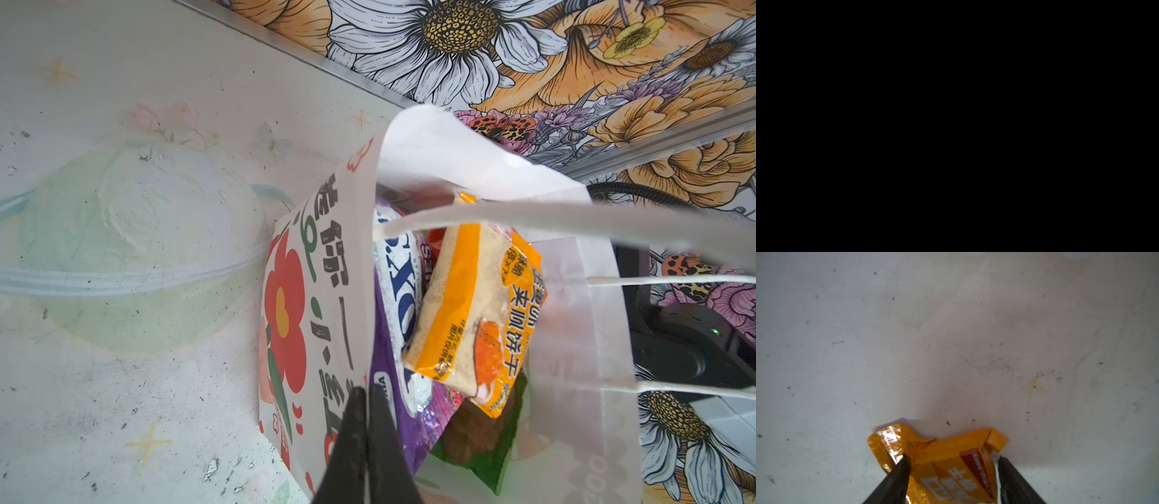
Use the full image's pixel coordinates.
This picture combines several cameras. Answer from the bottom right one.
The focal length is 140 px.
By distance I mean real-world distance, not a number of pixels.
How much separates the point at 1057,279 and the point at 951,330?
0.215ft

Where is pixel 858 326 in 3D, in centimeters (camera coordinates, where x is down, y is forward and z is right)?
(-3.2, 8.1, -5.4)

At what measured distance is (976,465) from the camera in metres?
0.071

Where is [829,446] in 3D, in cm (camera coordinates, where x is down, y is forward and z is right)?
(3.8, 9.3, -8.2)

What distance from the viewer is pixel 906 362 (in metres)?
0.085

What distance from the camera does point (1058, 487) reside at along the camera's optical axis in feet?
0.336

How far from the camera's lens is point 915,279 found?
78 millimetres

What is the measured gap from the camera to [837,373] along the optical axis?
0.085 meters

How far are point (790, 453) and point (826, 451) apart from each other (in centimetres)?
2.3

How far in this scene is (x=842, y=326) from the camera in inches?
3.18

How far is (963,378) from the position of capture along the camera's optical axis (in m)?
0.088

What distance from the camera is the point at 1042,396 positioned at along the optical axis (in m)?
0.091

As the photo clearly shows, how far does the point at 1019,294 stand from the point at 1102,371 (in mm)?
70

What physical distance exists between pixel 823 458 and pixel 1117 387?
0.647 ft

